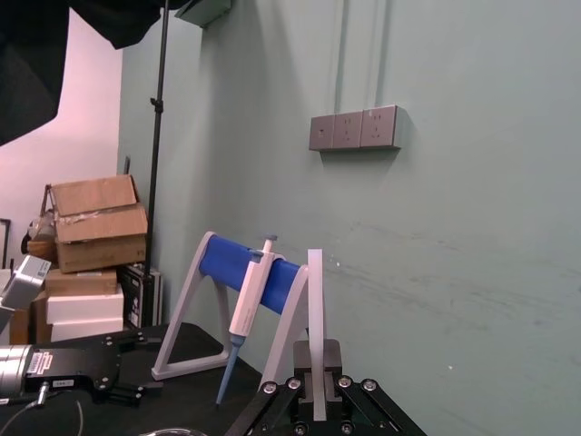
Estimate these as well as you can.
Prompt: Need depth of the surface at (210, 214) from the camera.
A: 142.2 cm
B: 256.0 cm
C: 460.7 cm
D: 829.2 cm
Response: A

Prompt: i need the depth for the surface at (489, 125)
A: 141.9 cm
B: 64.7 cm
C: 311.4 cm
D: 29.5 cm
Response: B

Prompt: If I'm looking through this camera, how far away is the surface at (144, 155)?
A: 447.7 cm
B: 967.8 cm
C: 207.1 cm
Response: C

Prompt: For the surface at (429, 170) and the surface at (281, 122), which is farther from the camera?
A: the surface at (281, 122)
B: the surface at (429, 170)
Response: A

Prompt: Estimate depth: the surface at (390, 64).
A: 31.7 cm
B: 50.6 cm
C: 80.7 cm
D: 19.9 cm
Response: C

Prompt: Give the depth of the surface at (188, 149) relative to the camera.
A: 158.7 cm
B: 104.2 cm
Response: A

